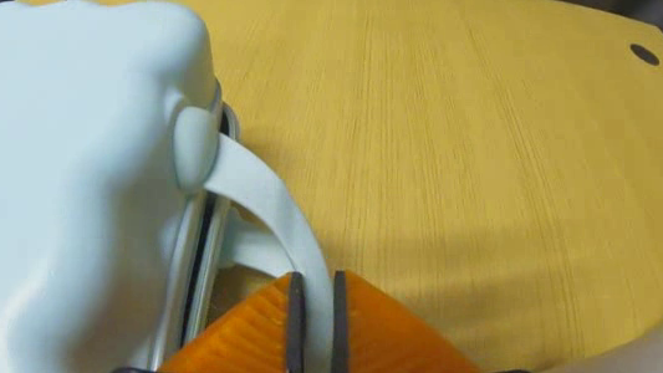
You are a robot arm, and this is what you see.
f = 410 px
depth to the table near (475,134): 31.7 cm
depth offset the spot at pixel (246,193) relative to the case near (3,221): 6.1 cm
measured depth of the spot at pixel (161,66): 12.7 cm
straight-line distance the spot at pixel (6,116) to the case near (3,221): 4.5 cm
farther from viewpoint the spot at pixel (325,97) vs the spot at pixel (6,116): The spot at pixel (325,97)
the spot at pixel (555,32)-the spot at pixel (72,119) closer to camera: The spot at pixel (72,119)
distance camera to the spot at pixel (469,371): 9.1 cm
distance the spot at pixel (161,66) to the table near (475,134): 26.4 cm
